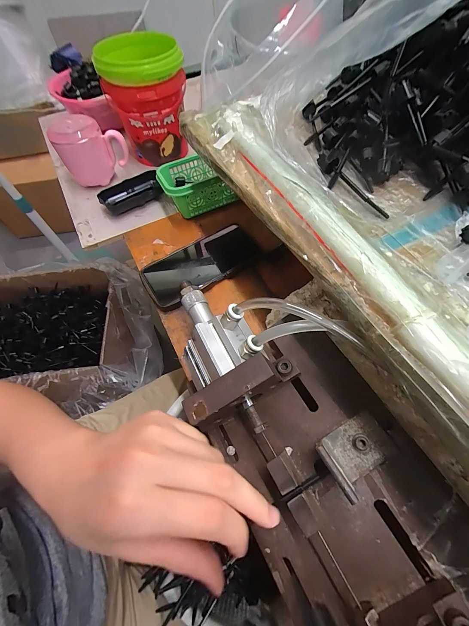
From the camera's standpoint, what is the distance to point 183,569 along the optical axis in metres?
0.149

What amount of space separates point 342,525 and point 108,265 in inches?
28.95

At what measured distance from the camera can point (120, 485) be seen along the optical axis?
128mm

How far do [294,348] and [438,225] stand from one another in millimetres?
152

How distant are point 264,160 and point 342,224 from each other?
0.105 meters

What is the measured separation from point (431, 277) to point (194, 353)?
0.622 ft

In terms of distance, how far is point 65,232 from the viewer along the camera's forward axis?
1.410m

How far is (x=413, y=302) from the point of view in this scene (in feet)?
0.493

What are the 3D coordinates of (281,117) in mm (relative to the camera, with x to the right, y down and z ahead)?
(46, -189, 249)

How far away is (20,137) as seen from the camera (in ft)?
2.549

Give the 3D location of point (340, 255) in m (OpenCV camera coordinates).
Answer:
(0.074, -0.040, 0.178)

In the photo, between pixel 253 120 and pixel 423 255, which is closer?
pixel 423 255

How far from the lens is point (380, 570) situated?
179 millimetres

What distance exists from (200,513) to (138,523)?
2.9cm

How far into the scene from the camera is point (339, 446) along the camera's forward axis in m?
0.206

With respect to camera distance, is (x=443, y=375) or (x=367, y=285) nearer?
(x=443, y=375)

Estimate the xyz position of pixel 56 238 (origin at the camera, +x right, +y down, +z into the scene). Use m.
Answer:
(-0.731, -0.307, 1.057)

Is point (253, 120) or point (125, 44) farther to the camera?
point (125, 44)

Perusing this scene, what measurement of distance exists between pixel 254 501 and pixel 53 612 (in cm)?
25.1

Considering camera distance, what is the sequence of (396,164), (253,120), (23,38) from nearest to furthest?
(396,164) < (253,120) < (23,38)

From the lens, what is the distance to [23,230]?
1430 mm

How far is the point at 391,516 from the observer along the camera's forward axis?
18.7 cm

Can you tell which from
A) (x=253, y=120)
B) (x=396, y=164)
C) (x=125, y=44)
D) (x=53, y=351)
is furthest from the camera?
(x=53, y=351)
